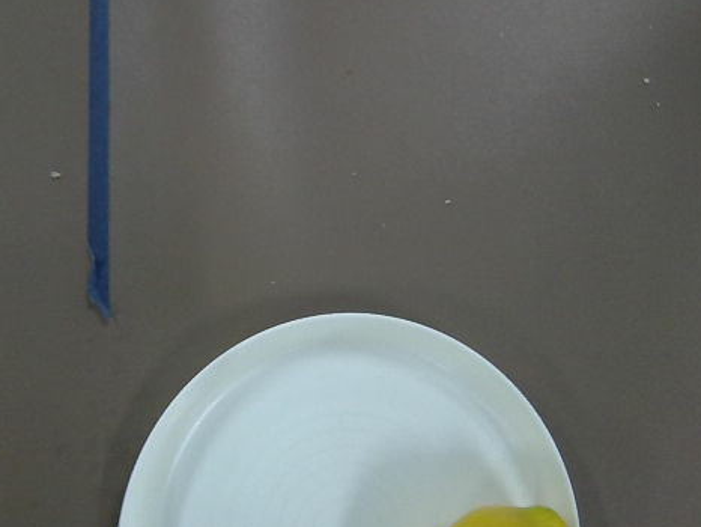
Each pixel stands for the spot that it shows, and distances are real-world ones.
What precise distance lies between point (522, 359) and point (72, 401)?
0.673 ft

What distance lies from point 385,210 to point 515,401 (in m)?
0.10

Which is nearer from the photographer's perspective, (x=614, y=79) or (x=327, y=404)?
(x=327, y=404)

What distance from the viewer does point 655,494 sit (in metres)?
0.32

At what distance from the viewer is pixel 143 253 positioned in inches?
12.64

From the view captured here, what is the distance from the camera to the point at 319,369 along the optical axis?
1.019 ft

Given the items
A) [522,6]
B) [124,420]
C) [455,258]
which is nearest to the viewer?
[124,420]

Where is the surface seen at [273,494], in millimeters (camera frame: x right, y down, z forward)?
(-34, 100, 299)

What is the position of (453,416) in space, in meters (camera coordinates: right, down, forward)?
(0.046, 0.068, 0.312)

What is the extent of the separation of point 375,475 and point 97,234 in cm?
16.8

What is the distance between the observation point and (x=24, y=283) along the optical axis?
1.030 ft

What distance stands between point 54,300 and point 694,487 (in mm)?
302

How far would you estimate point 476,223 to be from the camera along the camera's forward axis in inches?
13.27

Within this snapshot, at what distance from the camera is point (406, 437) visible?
31.0cm

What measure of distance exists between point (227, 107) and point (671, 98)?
22.0 centimetres

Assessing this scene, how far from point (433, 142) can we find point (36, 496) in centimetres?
24.3

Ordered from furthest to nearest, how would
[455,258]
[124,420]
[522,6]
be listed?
[522,6] > [455,258] > [124,420]

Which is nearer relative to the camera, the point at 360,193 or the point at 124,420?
the point at 124,420

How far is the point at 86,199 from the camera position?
324 millimetres

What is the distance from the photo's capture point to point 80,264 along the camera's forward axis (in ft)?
1.04

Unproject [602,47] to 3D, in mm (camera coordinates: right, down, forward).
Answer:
(127, -109, 360)

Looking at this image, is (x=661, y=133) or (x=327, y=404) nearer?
(x=327, y=404)

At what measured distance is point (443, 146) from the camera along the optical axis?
0.34m
